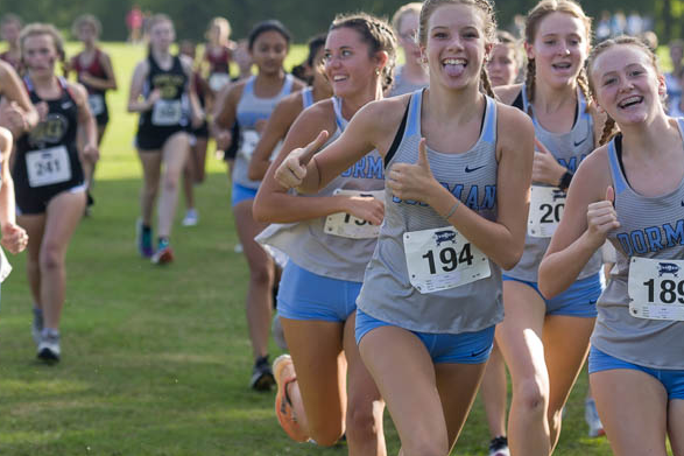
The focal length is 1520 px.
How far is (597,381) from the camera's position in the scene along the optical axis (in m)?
4.69

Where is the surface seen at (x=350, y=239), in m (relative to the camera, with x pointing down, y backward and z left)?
(0.05, -5.99, -0.03)

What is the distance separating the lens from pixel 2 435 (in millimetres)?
8053

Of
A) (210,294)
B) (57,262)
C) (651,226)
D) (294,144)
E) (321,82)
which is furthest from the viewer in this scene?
(210,294)

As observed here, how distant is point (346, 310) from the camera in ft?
19.3

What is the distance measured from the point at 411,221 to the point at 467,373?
55 centimetres

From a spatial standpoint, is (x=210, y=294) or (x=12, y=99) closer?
(x=12, y=99)

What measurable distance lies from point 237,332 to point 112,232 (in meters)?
6.53

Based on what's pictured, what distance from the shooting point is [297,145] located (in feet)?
19.2

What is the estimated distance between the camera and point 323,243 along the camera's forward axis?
600cm

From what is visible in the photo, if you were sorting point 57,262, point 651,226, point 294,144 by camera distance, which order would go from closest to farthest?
point 651,226
point 294,144
point 57,262

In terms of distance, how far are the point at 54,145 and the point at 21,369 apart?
56.5 inches

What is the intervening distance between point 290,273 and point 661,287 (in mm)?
1808

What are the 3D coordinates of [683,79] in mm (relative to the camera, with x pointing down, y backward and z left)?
(-1287, -12989, -2965)

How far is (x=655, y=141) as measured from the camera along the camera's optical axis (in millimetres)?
4778

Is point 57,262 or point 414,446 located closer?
point 414,446

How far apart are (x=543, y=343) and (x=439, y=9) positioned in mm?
1760

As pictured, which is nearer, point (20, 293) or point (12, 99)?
point (12, 99)

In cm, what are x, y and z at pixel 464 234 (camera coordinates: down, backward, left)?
(2, -475, -38)

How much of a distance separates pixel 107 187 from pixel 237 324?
11876 mm

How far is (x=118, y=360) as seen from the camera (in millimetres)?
10180

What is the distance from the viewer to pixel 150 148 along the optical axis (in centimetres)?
1436

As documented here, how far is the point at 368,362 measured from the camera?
16.1 feet
